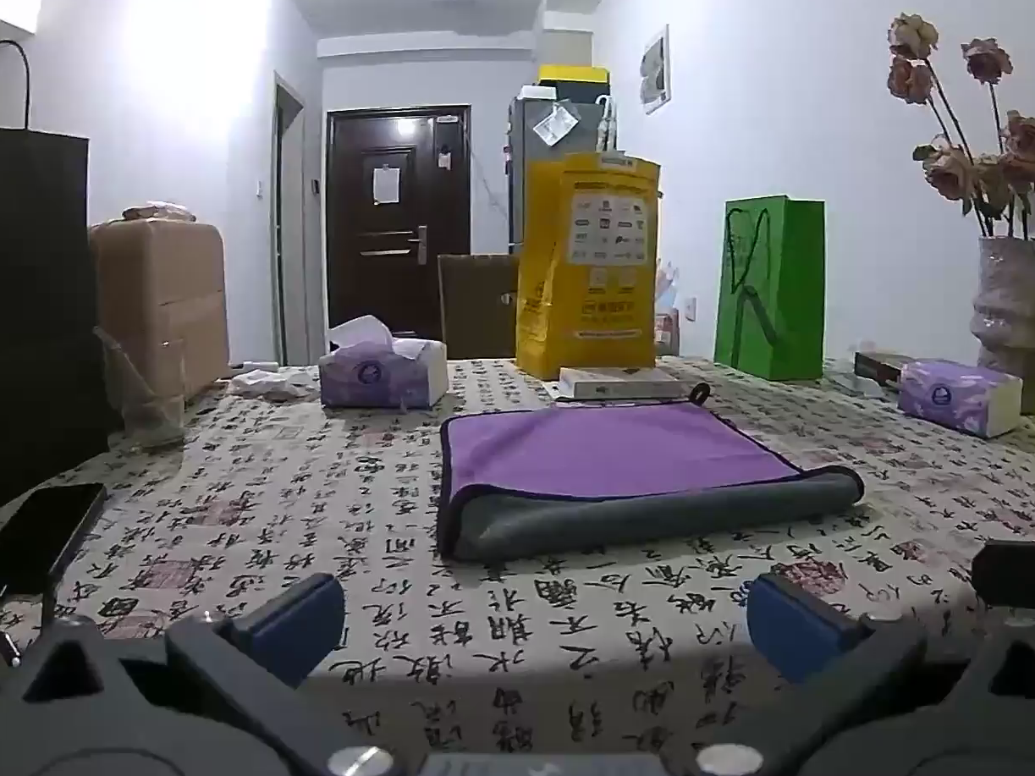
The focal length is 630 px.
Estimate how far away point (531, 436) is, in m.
0.589
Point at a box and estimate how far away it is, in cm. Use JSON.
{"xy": [966, 399], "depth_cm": 60.6}
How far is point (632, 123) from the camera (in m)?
2.940
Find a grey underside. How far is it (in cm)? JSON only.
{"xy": [501, 525], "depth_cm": 37.0}
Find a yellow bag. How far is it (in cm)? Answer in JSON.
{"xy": [591, 239], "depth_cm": 80.9}
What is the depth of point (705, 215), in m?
2.152
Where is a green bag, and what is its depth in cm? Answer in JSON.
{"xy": [769, 323], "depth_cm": 88.1}
